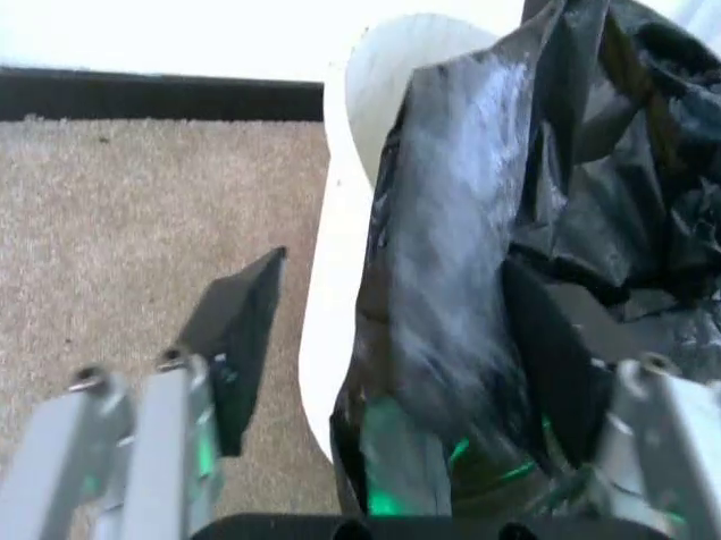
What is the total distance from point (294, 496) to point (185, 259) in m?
0.236

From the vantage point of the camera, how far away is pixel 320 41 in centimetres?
52.9

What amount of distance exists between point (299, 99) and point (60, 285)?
1.190 ft

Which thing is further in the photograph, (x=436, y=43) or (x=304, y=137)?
(x=304, y=137)

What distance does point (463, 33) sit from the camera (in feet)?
1.004

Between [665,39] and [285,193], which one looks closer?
[665,39]

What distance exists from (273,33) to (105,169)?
0.824 ft

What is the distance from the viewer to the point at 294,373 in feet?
1.319

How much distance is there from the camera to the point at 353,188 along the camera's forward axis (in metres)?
0.199

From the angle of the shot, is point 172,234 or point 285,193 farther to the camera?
point 285,193

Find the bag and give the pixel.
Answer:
[451, 225]

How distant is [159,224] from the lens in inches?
17.17

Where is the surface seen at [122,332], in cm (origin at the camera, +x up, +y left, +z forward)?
(-4.8, 24.1, 36.5)

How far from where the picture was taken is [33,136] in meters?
0.434

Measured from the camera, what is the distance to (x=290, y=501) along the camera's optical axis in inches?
13.43

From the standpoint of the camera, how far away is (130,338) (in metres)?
0.364

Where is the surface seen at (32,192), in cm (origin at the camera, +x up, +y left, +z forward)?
(6.6, 36.9, 40.5)
